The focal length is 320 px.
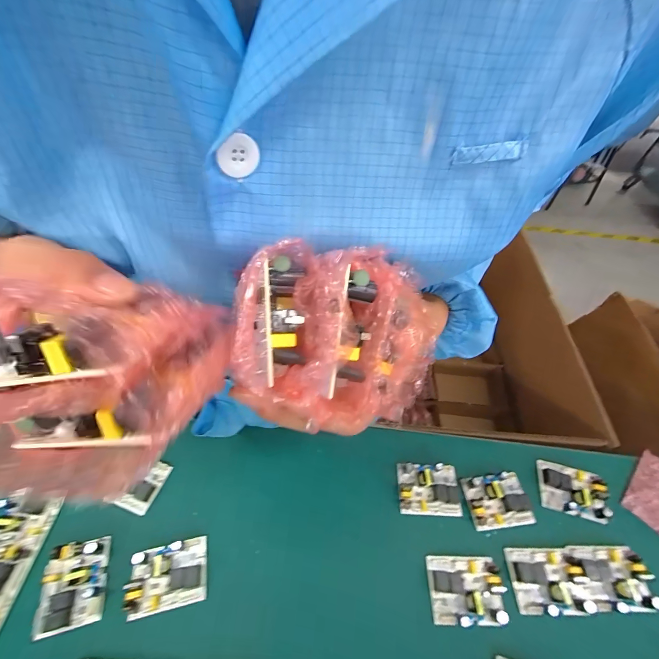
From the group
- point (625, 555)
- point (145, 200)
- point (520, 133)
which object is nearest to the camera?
point (520, 133)

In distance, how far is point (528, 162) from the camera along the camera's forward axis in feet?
0.535

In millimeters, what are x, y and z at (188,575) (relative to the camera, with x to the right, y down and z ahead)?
(-163, 286, 366)

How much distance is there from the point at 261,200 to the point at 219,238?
3.4 cm

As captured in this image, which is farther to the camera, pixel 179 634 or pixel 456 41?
pixel 179 634

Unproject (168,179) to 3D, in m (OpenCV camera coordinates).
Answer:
(-0.091, -0.085, 0.177)

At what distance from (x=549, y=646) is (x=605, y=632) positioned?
2.85 inches

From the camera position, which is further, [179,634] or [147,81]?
[179,634]

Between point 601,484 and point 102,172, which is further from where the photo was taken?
point 601,484

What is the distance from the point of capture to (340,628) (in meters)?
0.421

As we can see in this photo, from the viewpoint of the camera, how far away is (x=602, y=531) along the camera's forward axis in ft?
1.390

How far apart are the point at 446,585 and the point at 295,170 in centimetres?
46.0

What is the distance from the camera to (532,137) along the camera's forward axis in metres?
0.158

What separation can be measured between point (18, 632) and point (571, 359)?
89.9cm

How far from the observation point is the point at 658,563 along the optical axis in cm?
39.9

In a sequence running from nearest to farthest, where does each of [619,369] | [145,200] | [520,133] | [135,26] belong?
1. [135,26]
2. [520,133]
3. [145,200]
4. [619,369]

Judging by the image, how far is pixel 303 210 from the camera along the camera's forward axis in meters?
0.171

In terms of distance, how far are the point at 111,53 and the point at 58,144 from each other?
0.158 feet

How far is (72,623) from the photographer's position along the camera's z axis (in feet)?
1.135

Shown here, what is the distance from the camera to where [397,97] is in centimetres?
14.7

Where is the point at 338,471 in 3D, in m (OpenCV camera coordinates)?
(0.015, 0.234, 0.519)

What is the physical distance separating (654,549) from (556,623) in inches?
7.02

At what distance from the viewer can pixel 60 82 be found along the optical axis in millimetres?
136
